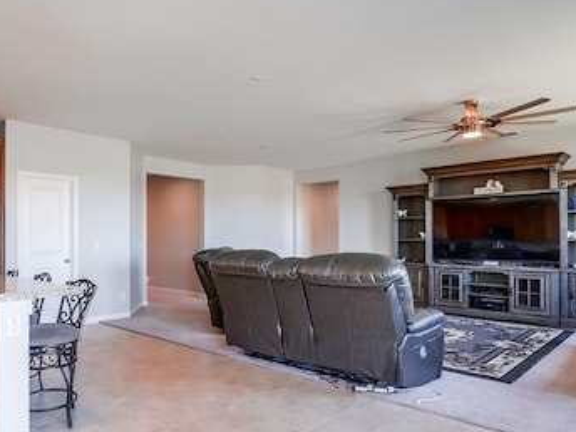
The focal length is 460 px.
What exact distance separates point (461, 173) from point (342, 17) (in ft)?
16.5

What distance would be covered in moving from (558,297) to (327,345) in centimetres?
432

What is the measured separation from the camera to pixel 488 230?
771cm

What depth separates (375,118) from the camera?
6.05 m

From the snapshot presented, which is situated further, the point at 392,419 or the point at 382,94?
the point at 382,94

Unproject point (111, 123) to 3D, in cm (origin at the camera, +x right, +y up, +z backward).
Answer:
(-226, 118, -554)

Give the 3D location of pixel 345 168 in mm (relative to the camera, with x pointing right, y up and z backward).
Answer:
(1054, 934, -9501)

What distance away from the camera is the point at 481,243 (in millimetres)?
7693

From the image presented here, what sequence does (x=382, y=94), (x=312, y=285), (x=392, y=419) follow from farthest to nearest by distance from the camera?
1. (x=382, y=94)
2. (x=312, y=285)
3. (x=392, y=419)

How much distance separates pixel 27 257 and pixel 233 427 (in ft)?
12.8

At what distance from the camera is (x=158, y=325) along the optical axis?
5.99 m

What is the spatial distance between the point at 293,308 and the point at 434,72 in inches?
97.4

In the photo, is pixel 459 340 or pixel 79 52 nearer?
pixel 79 52

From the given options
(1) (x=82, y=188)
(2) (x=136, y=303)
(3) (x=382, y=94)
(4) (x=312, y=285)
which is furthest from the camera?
(2) (x=136, y=303)

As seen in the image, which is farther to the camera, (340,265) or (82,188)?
(82,188)

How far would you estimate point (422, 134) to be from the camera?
7.00 m

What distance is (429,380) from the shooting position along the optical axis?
4.10 m

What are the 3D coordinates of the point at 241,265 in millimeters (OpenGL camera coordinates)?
(-462, -472, -4308)

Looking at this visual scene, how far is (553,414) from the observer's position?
3551mm

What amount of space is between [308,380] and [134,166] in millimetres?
4610

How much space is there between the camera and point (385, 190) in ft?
29.1

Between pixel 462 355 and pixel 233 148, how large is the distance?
4.49m

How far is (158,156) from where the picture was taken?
8.06 meters
